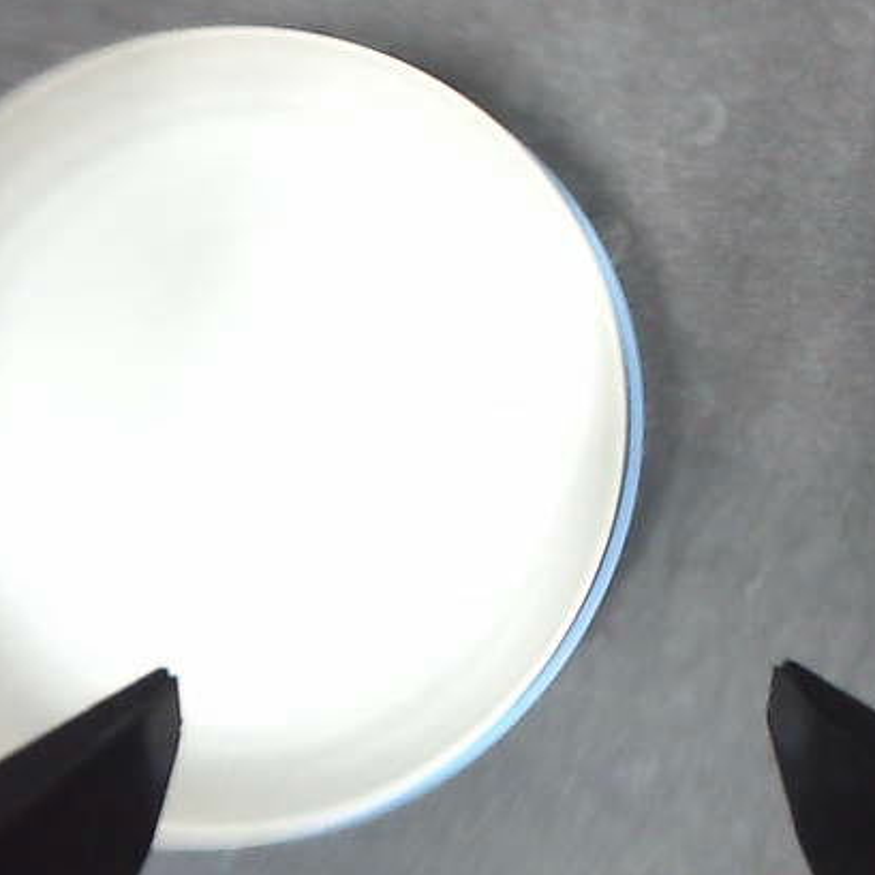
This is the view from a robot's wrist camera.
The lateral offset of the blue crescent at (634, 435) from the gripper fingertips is 1.5 inches right.
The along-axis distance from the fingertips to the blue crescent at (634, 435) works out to 4.7 inches.
